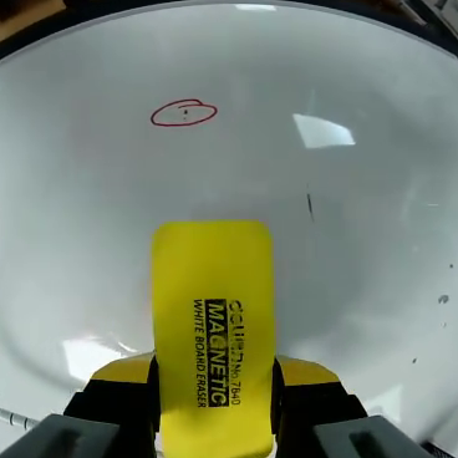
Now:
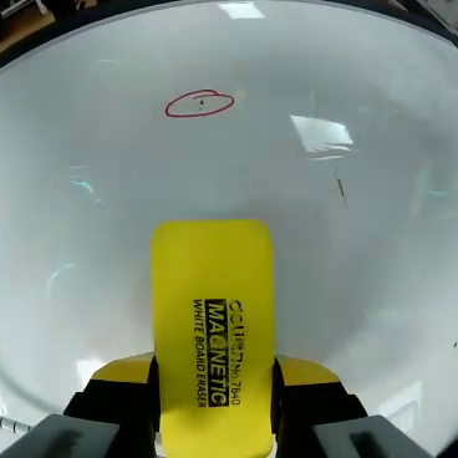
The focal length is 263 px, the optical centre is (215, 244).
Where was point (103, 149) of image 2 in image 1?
[106, 144]
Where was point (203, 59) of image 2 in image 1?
[207, 58]
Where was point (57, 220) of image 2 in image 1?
[59, 211]
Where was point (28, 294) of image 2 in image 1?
[28, 280]
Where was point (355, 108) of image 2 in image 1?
[352, 117]
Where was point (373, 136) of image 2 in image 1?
[368, 146]
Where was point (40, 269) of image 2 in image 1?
[41, 257]
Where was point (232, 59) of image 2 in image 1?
[235, 60]
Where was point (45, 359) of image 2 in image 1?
[43, 342]
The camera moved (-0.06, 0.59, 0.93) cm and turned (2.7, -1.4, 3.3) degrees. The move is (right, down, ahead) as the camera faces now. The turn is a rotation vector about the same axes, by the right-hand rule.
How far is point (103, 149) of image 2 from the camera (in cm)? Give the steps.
Match in image 1: (106, 144)
Lens distortion: too large to triangulate
Depth ~ 14.4 cm
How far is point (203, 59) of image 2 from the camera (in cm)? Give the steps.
Match in image 1: (207, 58)
Lens distortion: too large to triangulate
Depth ~ 15.9 cm
